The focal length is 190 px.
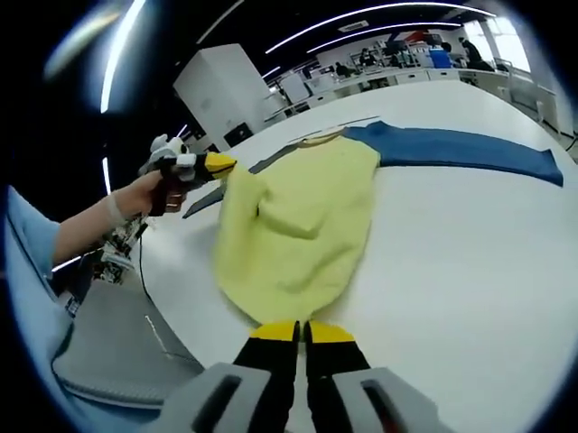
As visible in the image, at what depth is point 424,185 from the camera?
0.551 feet

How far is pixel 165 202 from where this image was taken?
280 mm

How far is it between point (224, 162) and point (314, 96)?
2.23 metres

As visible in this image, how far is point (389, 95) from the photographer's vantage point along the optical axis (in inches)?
20.90

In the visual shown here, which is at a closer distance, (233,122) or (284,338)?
(284,338)

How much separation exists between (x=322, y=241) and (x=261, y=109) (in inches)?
121.40

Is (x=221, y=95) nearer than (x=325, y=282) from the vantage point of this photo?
No

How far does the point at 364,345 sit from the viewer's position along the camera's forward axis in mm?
102

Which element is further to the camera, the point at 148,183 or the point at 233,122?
the point at 233,122

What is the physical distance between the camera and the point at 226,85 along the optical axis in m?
2.00

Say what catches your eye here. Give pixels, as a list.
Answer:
- white table [470, 262]

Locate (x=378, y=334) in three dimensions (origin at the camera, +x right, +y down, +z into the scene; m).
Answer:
(0.052, 0.067, 0.103)

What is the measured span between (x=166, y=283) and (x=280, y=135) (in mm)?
676

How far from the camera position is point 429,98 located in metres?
0.36

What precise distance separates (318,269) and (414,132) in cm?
29.3

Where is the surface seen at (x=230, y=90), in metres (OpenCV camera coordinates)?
(-0.975, -2.023, 2.061)

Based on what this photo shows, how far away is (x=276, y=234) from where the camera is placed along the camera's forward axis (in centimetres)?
21.7

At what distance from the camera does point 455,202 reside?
13.4cm
